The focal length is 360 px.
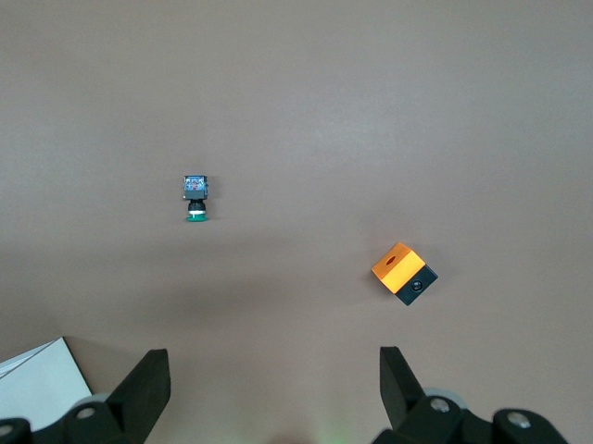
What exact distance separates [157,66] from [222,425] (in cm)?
68.0

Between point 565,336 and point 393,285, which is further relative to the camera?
point 565,336

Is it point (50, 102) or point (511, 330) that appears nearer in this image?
point (50, 102)

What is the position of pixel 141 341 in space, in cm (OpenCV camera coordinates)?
(-29.7, 22.4, 67.2)

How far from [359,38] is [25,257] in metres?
0.712

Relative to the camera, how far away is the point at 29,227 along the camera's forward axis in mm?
641

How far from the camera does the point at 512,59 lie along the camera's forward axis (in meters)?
0.611

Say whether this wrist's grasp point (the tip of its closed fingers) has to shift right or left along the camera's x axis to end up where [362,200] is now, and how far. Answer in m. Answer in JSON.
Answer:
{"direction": "right", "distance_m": 0.125}

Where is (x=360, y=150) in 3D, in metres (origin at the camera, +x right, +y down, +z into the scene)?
(0.109, -0.129, 0.630)

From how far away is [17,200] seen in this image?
0.634m

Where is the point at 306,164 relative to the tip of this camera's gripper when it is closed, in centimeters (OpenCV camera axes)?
(2.4, -16.4, 46.8)

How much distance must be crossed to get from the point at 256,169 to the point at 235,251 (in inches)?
5.97

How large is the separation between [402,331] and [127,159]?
0.592 m

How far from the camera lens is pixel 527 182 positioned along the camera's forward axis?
0.640 meters

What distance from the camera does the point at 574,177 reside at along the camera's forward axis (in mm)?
640

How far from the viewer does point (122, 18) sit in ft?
1.954

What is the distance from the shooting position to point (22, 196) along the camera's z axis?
2.079 feet

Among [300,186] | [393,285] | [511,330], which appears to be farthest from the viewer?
[511,330]

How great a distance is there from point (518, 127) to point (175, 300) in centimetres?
69.1

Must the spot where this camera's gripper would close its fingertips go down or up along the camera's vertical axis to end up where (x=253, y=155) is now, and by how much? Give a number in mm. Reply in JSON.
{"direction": "up", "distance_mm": 179}

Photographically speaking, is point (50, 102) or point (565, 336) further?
point (565, 336)

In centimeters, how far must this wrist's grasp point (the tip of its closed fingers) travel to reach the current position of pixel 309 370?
56.7

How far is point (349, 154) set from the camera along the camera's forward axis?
0.631 metres

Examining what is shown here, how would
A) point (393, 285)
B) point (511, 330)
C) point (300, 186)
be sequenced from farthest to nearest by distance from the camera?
point (511, 330) → point (300, 186) → point (393, 285)

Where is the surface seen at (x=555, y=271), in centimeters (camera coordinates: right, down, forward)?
(48.0, 9.0, 66.3)

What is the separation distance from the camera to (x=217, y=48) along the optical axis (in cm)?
60.4

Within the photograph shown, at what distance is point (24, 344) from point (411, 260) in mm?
725
